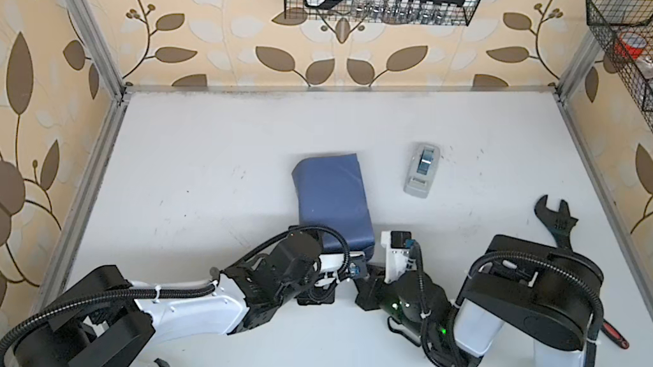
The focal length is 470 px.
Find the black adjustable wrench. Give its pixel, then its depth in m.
(559, 223), 0.967 m
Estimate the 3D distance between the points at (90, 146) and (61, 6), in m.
0.34
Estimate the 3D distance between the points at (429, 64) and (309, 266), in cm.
70.8
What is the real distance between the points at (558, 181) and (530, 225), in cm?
14.4
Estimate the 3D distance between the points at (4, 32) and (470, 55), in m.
1.01
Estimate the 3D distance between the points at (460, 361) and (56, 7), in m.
1.04
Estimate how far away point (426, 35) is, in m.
1.13
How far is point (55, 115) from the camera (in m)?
1.00
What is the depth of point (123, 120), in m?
1.18
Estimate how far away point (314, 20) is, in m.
1.13
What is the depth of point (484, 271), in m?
0.58
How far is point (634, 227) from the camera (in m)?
1.01
